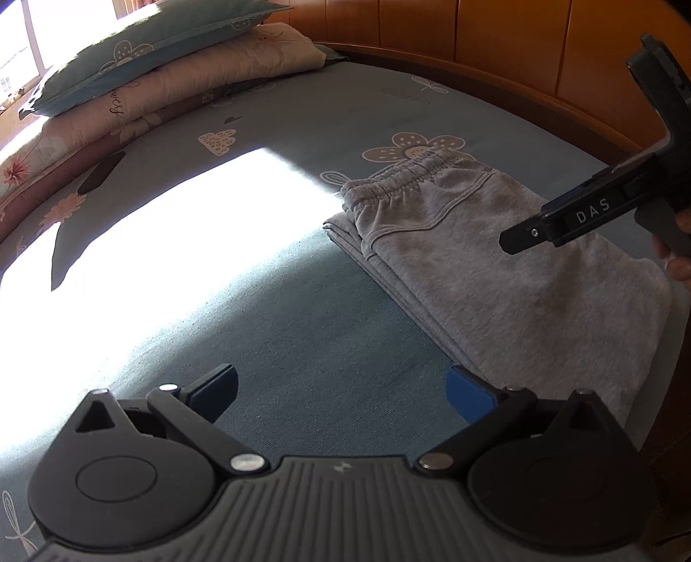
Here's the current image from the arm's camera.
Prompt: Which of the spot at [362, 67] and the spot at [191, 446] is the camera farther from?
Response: spot at [362, 67]

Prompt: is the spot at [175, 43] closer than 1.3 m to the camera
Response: yes

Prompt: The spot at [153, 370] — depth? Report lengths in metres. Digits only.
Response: 0.253

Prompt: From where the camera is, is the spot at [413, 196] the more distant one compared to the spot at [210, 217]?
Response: no

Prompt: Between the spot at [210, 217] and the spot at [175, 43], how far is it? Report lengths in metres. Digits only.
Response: 0.589

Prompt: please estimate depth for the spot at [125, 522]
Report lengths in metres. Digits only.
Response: 0.036

